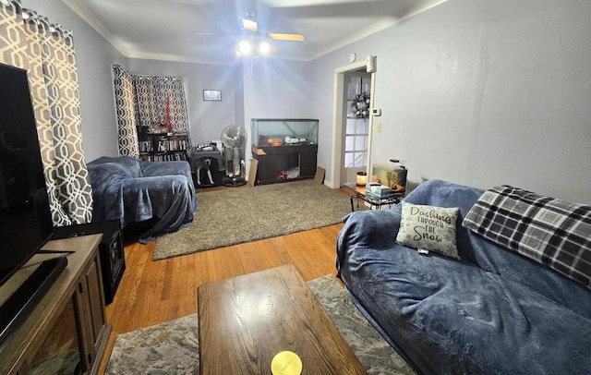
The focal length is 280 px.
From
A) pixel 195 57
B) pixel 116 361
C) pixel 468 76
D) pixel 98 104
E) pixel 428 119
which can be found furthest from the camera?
pixel 195 57

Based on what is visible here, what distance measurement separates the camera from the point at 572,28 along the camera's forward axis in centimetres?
168

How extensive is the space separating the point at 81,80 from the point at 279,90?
311 centimetres

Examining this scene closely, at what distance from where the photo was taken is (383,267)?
5.43 ft

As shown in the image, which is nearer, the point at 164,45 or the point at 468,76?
the point at 468,76

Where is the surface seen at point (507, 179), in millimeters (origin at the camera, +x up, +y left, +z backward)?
(59, -1593, -2096)

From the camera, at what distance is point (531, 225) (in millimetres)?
1506

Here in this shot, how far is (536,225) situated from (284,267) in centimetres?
138

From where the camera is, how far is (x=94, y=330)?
4.68 feet

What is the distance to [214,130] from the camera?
5.90m

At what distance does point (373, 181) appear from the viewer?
3.21 m

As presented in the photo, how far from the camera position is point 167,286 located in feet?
6.91

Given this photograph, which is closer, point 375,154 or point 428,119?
point 428,119

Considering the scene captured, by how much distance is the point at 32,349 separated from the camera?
85cm

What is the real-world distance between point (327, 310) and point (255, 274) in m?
0.62

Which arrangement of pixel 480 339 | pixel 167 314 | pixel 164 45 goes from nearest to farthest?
pixel 480 339 < pixel 167 314 < pixel 164 45

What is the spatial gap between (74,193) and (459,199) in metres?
2.90

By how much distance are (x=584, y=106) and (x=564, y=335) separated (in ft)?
4.40

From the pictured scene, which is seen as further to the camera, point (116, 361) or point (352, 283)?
point (352, 283)

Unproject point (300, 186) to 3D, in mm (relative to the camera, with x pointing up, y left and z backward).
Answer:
(24, -89, -4902)

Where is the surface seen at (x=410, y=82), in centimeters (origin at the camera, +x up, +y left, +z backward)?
(111, -122, -295)

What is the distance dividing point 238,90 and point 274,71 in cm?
86

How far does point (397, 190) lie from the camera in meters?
2.96
